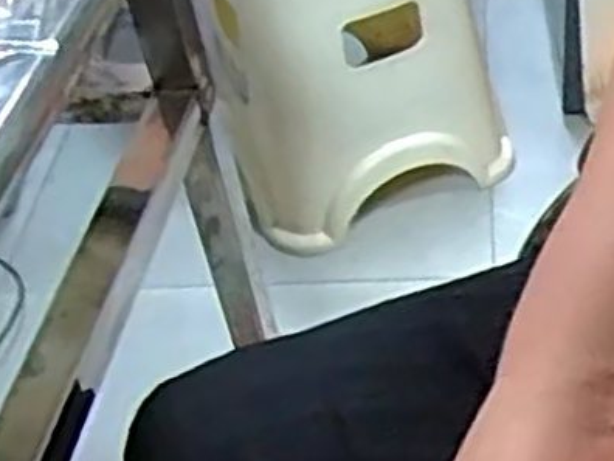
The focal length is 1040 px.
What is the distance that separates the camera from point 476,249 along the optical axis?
1304 millimetres

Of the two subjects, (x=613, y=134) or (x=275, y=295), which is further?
(x=275, y=295)

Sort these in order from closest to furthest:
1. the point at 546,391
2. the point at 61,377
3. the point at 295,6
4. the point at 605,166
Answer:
the point at 546,391 < the point at 605,166 < the point at 61,377 < the point at 295,6

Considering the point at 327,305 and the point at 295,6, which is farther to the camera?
the point at 327,305

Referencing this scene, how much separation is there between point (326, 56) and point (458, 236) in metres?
0.296

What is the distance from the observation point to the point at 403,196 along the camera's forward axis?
1317mm

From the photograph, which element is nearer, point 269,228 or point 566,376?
point 566,376

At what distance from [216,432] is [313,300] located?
76.2cm

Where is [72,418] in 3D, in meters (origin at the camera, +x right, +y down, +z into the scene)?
(-0.117, 0.094, 0.557)

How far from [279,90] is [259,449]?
777mm

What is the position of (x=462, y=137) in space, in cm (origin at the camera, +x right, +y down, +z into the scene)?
(19.4, -11.5, 128.6)

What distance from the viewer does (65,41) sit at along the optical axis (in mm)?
473

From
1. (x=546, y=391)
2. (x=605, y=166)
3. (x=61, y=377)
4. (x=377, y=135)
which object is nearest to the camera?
(x=546, y=391)

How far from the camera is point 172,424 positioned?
0.548m

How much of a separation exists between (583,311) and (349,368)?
224mm

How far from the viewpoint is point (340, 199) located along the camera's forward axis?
1.272 meters

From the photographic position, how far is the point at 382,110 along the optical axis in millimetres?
1228

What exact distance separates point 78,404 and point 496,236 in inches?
32.53

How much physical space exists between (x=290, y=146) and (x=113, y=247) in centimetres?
50.9

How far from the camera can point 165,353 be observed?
50.88 inches

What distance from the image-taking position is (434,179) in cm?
132.4

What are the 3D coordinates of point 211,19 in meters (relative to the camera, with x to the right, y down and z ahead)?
(-0.108, -0.239, 1.184)

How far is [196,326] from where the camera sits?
51.52 inches
